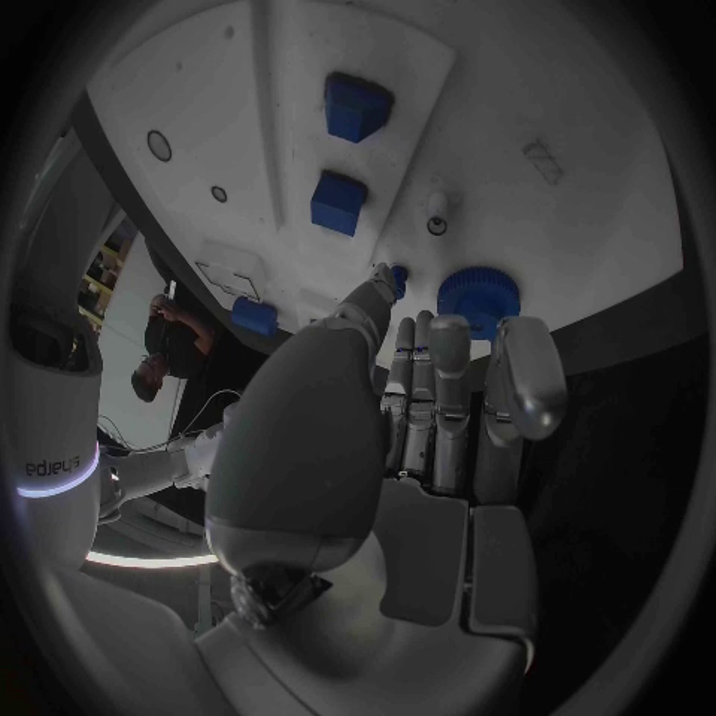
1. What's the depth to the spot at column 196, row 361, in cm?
Estimated at 105.2 cm.
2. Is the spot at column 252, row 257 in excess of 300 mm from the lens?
No
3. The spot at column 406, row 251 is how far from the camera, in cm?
Depth: 11.3 cm.
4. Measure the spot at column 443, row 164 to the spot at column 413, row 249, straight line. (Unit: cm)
Close to 4.8 cm.
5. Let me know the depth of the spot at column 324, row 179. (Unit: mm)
The depth is 74 mm.
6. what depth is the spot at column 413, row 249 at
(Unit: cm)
Around 11.1 cm.
